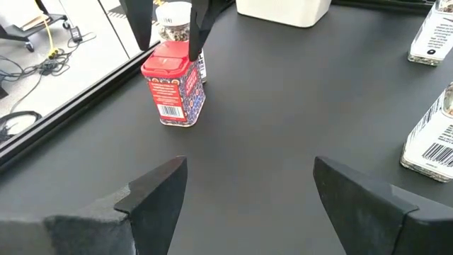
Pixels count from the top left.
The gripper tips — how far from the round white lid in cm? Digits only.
24.2
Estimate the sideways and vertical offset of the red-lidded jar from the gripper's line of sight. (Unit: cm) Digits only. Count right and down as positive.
[-6.8, -3.0]
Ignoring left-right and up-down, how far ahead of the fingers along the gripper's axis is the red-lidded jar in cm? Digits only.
13.8
